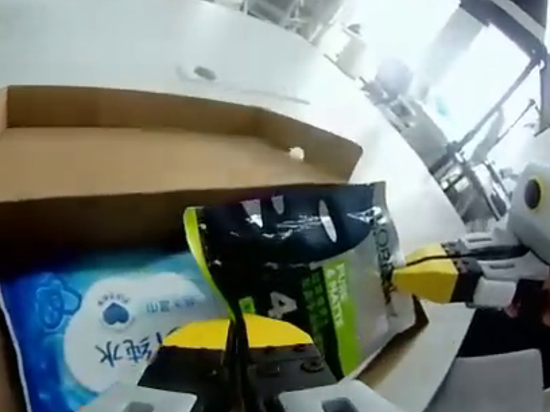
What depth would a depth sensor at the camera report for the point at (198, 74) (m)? Roughly 0.426 metres.
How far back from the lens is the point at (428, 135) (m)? Roughly 2.087 metres.
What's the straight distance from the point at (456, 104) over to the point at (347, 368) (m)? Roughly 4.967 metres.
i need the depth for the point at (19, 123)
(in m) Roughly 0.171 metres.
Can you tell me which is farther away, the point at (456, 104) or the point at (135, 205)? The point at (456, 104).
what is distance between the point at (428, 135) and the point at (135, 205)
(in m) Roughly 2.445 metres.
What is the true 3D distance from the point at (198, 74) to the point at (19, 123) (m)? Roughly 0.312 metres.
